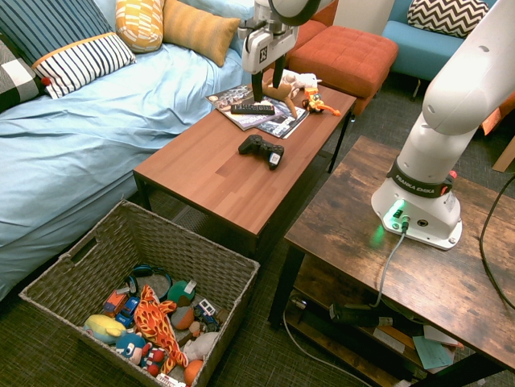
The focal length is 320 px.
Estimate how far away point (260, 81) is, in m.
0.759
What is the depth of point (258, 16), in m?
0.672
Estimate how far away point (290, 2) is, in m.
0.533
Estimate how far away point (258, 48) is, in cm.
67.5
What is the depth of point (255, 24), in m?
0.694
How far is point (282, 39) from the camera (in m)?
0.747
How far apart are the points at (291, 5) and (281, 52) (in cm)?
23.2
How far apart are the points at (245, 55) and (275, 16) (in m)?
0.128
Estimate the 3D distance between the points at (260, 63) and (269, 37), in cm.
5.7
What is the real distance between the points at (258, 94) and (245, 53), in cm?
12.8
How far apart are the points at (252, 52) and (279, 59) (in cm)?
15.3
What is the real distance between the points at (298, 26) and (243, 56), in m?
0.157
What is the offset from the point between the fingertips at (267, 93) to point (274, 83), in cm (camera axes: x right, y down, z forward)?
2.0, -3.2, 1.7
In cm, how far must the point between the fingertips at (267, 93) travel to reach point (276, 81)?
4.3
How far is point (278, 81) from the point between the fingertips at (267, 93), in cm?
4.6
